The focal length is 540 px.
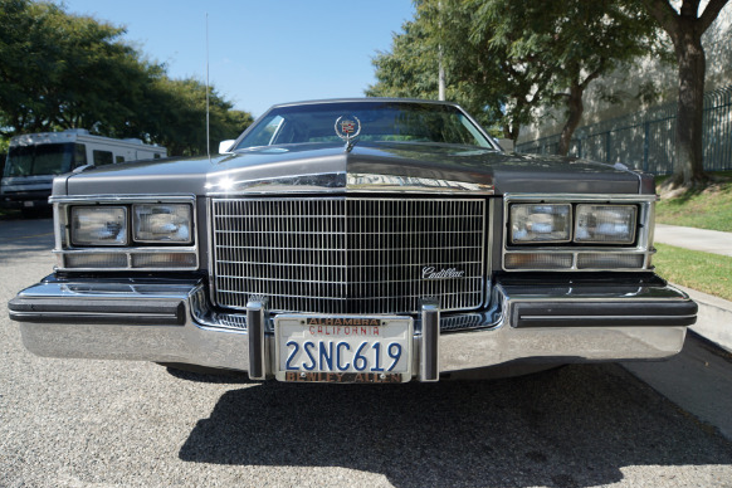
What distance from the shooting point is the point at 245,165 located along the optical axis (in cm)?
216

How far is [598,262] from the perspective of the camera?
2.27m

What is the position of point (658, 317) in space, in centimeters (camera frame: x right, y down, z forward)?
(112, 28, 208)

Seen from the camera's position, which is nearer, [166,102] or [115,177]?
[115,177]

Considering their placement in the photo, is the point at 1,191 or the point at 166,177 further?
the point at 1,191

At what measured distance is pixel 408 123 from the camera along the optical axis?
12.0 ft

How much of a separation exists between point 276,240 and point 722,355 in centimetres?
300

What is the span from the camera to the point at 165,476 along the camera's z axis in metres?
2.04

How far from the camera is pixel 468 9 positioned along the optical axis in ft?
44.8

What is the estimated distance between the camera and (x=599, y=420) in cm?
251

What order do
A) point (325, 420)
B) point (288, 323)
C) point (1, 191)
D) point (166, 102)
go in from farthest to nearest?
point (166, 102) → point (1, 191) → point (325, 420) → point (288, 323)

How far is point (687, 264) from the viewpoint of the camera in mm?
5165

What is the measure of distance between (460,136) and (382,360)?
212 centimetres

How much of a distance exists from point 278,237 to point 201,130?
31.2m

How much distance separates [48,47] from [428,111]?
17690 mm

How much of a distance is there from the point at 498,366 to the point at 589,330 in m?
0.37

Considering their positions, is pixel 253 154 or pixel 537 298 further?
pixel 253 154

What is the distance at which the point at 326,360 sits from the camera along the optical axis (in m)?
1.95

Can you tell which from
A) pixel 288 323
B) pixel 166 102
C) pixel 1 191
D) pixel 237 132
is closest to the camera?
pixel 288 323

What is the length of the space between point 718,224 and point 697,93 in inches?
137

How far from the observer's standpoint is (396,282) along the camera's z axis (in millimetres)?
2138

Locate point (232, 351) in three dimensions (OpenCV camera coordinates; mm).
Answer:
(-499, 401, 2028)

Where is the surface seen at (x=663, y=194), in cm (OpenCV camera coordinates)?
(607, -101, 1111)
